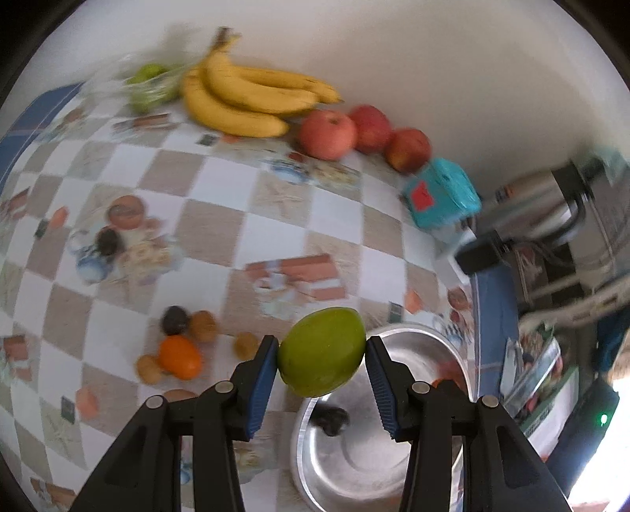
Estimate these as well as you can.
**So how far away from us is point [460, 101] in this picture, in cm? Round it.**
28 cm

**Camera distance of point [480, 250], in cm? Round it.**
26 cm

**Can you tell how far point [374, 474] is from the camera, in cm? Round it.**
20 cm

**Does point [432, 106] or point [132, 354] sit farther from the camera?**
Point [432, 106]

